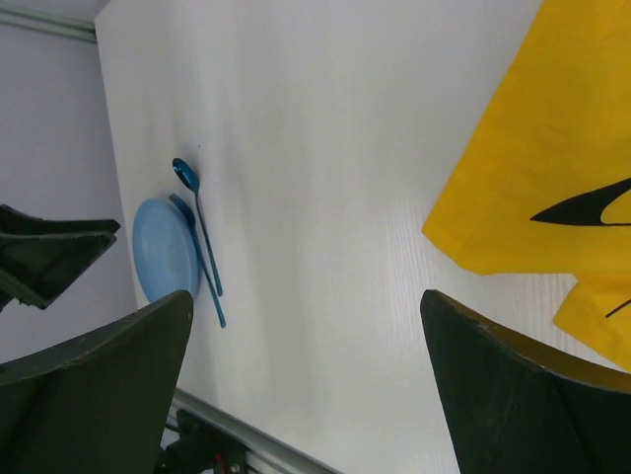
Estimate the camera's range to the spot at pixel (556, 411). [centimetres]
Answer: Around 6.8 centimetres.
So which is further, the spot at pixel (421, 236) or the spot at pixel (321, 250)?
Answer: The spot at pixel (321, 250).
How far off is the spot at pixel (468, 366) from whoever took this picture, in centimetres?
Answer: Around 10.6 centimetres.
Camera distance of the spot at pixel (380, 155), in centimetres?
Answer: Around 34.8 centimetres.
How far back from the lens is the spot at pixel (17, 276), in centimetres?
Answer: Around 34.1 centimetres.
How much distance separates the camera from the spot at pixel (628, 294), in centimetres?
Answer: Around 23.9 centimetres.
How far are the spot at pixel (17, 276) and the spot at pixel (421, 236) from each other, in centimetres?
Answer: Around 35.9 centimetres.
